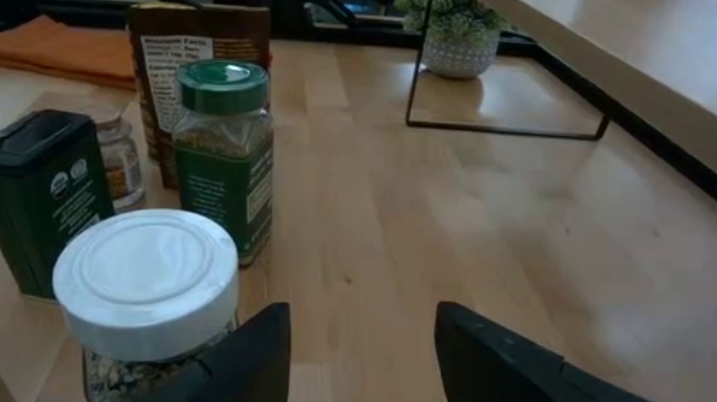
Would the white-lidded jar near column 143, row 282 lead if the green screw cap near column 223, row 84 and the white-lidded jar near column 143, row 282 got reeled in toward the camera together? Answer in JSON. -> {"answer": "yes"}
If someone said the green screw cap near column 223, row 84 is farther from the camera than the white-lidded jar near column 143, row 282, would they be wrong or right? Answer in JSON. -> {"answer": "right"}
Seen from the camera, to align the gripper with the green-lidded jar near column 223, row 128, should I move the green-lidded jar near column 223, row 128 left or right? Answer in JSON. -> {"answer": "right"}
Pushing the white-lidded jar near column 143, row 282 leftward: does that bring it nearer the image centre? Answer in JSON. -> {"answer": "no"}
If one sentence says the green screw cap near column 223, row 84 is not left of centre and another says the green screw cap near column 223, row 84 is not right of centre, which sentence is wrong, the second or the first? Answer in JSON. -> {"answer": "the first"}
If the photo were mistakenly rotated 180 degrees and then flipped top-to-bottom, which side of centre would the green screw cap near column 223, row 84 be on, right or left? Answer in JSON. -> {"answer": "right"}
